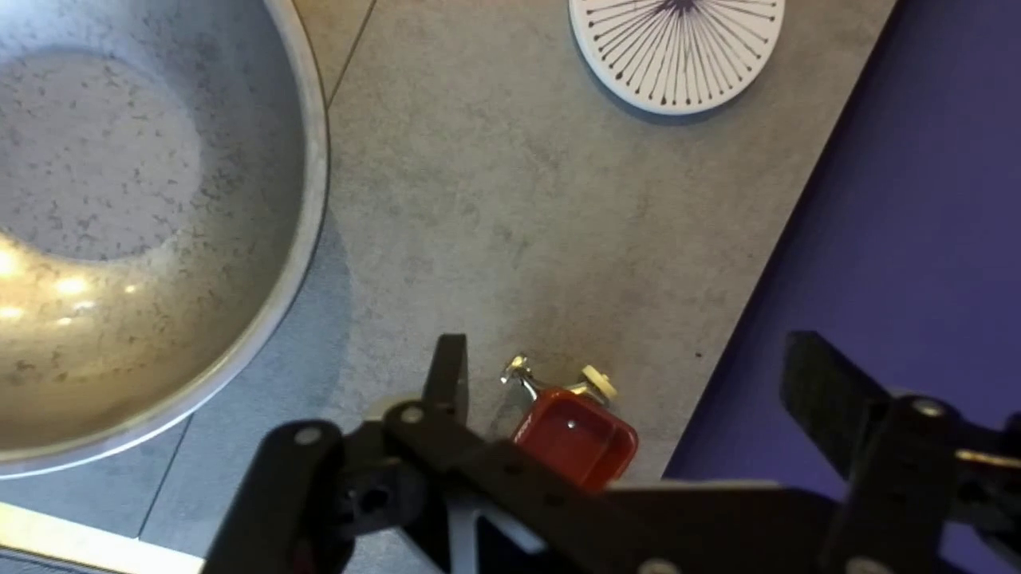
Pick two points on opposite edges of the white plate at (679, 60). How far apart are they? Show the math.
True size ≈ 8.9 cm
Opposite edges: (584, 58), (769, 58)
Size in pixels = 769 - 584 = 185 px
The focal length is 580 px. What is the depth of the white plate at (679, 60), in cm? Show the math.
Depth = focal length * true size / size in pixels = 580 * 8.9 / 185 = 27.9 cm
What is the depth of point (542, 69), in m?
0.26
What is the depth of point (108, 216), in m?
0.24
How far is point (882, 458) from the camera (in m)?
0.09
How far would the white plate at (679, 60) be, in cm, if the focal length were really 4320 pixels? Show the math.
Depth = focal length * true size / size in pixels = 4320 * 8.9 / 185 = 207.8 cm
